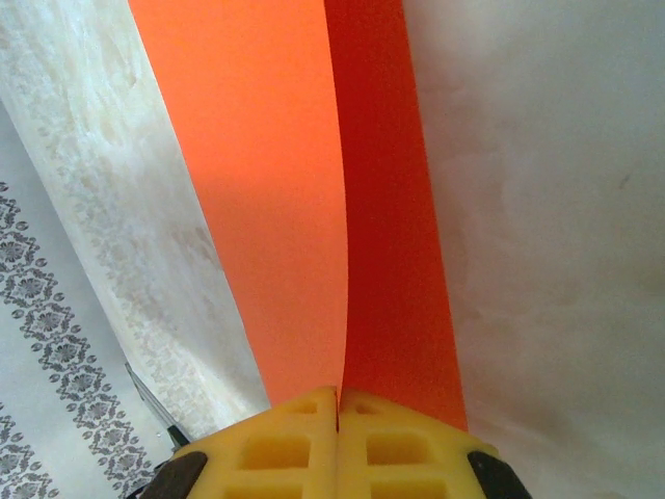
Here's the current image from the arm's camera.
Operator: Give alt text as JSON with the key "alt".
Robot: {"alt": "Yellow gripper fingers closed at the edge of a folded orange sheet, with pale surfaces on both sides"}
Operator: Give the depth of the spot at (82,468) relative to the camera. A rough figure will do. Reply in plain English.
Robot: Estimated at 69cm.
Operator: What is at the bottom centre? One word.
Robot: Gripper
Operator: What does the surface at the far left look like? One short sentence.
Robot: It is pale with bands of dark, ornate floral patterning.
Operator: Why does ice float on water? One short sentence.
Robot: Ice is less dense than liquid water.
